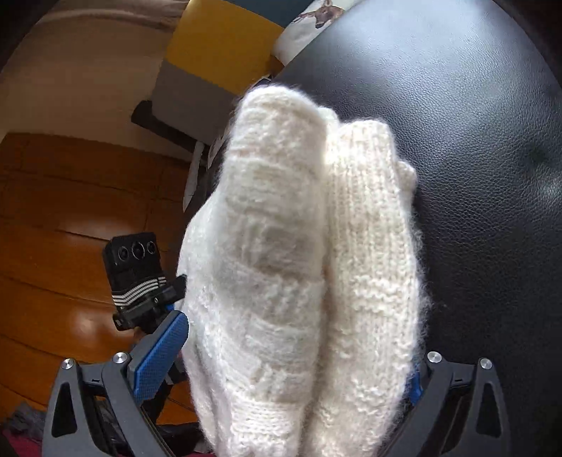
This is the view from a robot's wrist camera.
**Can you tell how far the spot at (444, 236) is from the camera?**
About 9.2 cm.

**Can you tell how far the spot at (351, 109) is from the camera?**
About 17.6 cm.

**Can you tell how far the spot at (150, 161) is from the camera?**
About 142.6 cm.

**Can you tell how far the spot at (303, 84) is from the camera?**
About 26.3 cm.

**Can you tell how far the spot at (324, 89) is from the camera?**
About 21.8 cm.

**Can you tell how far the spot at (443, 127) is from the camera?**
About 9.9 cm.

